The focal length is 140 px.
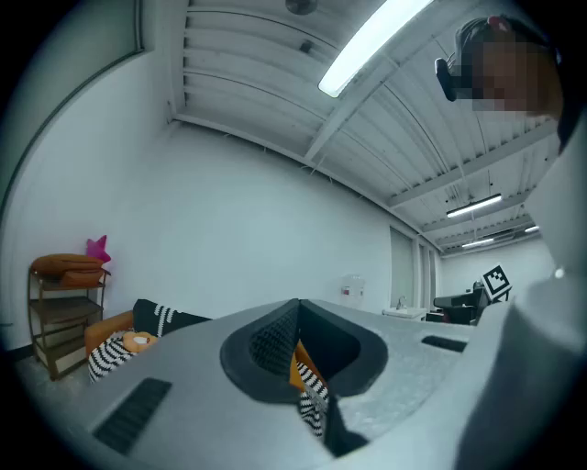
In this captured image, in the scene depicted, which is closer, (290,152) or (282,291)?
(282,291)

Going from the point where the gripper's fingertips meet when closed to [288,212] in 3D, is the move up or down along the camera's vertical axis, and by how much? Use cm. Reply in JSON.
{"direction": "up", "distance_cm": 29.3}

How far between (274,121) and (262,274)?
1747 mm

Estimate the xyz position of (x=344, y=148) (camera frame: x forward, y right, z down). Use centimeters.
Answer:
(160.5, 63.2, -111.5)

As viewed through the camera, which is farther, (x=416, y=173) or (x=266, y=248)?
(x=416, y=173)

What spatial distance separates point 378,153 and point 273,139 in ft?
4.562

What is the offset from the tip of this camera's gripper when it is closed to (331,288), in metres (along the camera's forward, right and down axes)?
(1.499, 0.425, 0.636)

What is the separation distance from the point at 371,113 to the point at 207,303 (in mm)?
2491

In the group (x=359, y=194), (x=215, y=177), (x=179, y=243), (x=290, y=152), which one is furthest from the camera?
(x=359, y=194)

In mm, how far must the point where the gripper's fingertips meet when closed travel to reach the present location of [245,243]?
1322

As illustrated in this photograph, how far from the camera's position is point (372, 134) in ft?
4.355

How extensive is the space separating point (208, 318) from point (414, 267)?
436.5 centimetres

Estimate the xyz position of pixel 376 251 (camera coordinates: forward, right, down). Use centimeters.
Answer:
(214.3, 135.5, 32.5)

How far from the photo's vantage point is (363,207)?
7.459 feet

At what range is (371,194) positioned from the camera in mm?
2130

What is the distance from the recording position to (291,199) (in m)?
1.677

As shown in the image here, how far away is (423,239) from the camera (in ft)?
10.849

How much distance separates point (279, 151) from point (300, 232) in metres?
1.075

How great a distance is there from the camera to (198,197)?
1218 mm

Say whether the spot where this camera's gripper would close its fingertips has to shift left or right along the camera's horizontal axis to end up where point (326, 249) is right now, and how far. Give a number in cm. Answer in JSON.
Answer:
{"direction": "right", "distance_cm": 36.6}

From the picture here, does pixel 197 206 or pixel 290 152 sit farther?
pixel 290 152

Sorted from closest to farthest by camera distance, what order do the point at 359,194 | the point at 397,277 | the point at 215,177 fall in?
the point at 215,177 < the point at 359,194 < the point at 397,277

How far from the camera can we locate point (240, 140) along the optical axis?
157.5 cm

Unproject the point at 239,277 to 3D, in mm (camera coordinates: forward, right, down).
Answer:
(1225, -536, 426)

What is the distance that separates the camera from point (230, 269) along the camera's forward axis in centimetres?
120.7

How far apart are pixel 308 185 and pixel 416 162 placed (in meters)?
1.636

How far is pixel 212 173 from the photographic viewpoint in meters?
1.331
